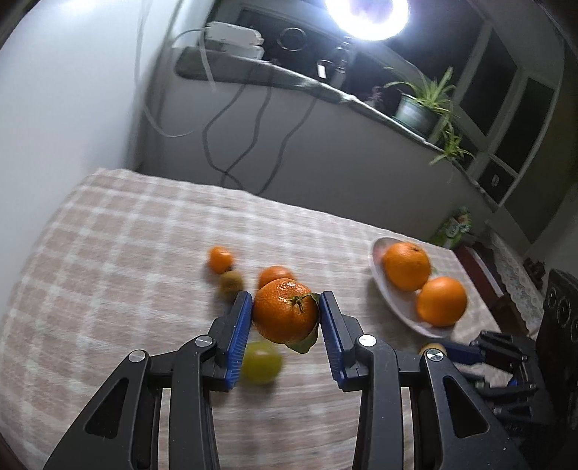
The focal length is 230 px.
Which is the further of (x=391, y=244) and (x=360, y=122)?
(x=360, y=122)

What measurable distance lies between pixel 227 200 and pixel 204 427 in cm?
29.4

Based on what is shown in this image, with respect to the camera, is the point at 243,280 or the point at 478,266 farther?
the point at 478,266

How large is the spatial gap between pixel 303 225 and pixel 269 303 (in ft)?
0.759

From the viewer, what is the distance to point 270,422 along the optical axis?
128mm

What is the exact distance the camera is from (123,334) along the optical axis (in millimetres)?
133

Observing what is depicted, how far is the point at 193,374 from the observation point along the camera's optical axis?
0.193ft

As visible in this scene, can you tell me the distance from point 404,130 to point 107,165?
2.494ft

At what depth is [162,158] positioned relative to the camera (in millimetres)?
522

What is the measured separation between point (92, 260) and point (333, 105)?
58.1 cm

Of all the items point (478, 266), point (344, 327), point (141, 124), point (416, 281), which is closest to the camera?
point (344, 327)

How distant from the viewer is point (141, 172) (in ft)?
1.747

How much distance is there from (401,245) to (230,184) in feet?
1.543

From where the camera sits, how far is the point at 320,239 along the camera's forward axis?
1.065 ft

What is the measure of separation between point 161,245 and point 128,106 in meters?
0.345

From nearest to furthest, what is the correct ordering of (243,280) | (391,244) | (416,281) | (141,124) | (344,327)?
(344,327), (243,280), (416,281), (391,244), (141,124)

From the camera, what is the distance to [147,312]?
0.157 meters

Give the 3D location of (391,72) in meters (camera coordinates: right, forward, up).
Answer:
(0.620, 1.017, 0.978)

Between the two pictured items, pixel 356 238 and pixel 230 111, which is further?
pixel 230 111

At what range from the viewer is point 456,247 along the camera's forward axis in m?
0.838

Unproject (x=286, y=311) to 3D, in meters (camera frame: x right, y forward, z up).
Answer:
(-0.001, 0.108, -0.037)

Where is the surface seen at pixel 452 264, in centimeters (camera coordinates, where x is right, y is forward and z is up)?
(40.6, 46.1, -7.2)

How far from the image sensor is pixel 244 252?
0.830ft
